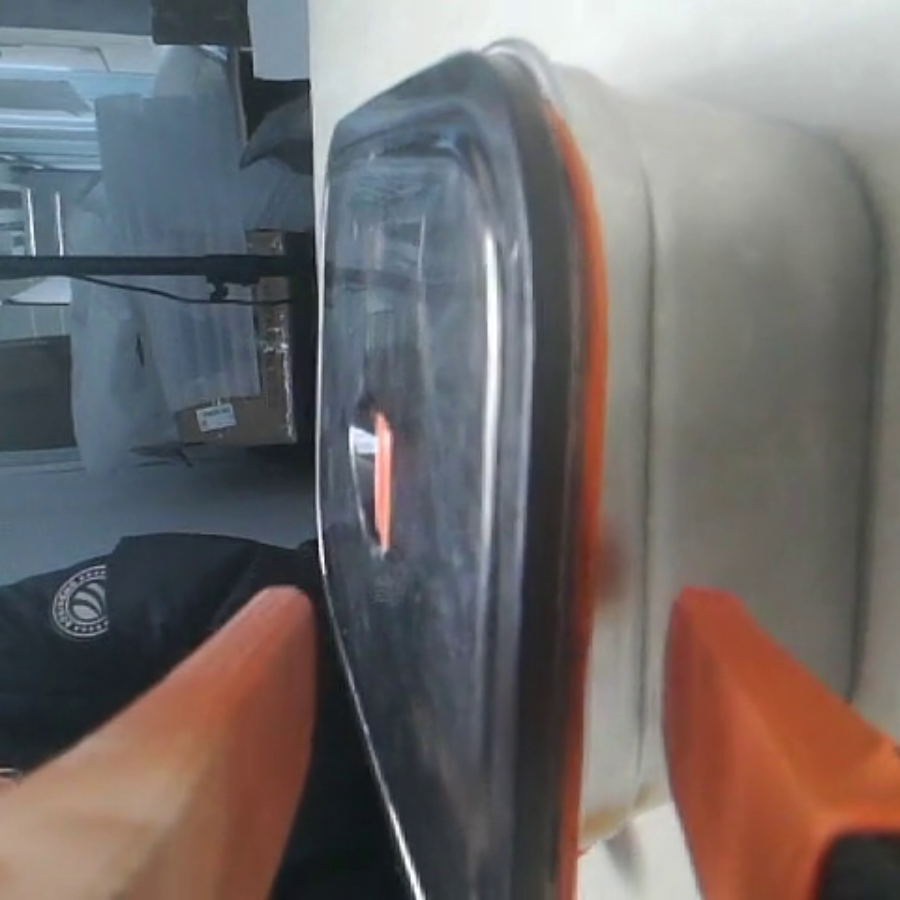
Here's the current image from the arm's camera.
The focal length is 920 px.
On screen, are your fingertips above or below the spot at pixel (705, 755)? In the picture, the fingertips are above the spot at pixel (705, 755).
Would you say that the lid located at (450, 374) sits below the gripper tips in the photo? No.
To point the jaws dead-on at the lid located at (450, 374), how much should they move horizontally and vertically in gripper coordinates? Move 0.007 meters left and 0.027 meters up.
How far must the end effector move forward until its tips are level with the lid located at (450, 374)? 0.036 meters along the approach axis.
